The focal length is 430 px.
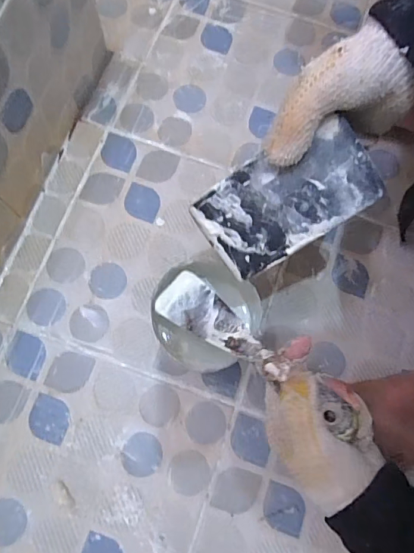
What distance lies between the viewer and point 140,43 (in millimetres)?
554

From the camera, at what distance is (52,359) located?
450 mm

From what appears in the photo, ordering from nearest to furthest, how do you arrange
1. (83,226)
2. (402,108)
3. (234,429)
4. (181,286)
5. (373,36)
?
1. (373,36)
2. (402,108)
3. (181,286)
4. (234,429)
5. (83,226)

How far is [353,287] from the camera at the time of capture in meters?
0.480

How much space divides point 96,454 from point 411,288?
37.8cm

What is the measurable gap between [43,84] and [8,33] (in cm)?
8.4

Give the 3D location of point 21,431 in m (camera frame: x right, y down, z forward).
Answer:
(-0.184, 0.153, 0.427)

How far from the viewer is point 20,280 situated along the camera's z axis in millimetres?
469

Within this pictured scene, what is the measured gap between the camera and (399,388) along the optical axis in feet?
1.371

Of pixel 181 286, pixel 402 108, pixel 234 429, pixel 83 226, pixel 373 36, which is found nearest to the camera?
pixel 373 36

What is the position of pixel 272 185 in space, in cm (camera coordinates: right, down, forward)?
(5.0, -6.8, 32.4)

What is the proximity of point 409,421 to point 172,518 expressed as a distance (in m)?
0.245

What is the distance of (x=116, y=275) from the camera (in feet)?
1.550

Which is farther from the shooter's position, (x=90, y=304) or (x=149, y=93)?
(x=149, y=93)

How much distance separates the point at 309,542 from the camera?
0.414 meters

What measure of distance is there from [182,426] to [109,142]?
337 mm

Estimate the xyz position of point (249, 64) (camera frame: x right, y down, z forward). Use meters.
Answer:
(0.055, -0.274, 0.555)

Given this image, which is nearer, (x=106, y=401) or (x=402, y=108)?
(x=402, y=108)

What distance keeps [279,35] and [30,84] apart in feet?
1.098

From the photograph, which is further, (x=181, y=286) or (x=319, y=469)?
(x=181, y=286)

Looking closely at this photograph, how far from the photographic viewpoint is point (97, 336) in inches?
17.99

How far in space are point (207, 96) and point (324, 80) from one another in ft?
0.959

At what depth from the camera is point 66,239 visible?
484 millimetres
